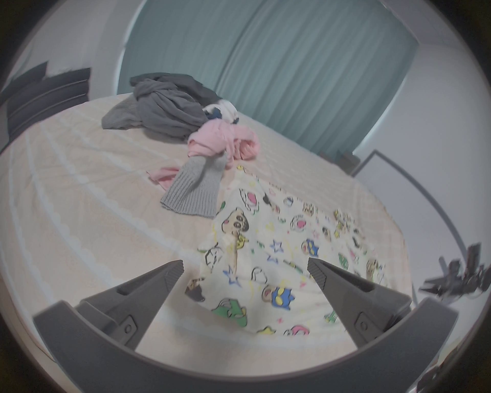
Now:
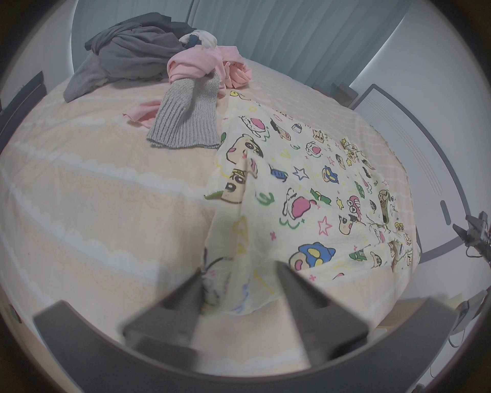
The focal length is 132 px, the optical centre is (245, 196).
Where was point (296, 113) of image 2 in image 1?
[292, 186]
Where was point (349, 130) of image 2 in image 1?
[346, 197]
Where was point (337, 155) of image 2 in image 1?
[324, 228]
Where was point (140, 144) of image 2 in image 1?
[154, 201]
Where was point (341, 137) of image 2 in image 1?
[334, 208]
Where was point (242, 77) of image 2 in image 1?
[249, 151]
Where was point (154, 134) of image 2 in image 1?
[166, 199]
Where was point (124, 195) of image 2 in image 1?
[134, 240]
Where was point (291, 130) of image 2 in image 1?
[282, 203]
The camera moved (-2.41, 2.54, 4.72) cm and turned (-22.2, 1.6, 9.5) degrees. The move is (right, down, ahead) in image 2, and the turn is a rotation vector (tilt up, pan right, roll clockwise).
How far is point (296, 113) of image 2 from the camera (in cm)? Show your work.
Match in image 1: (292, 186)
Lens distortion: too large to triangulate
Depth ≈ 33.4 cm
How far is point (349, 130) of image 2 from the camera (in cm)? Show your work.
Match in image 1: (346, 197)
Lens distortion: too large to triangulate
Depth ≈ 53.6 cm
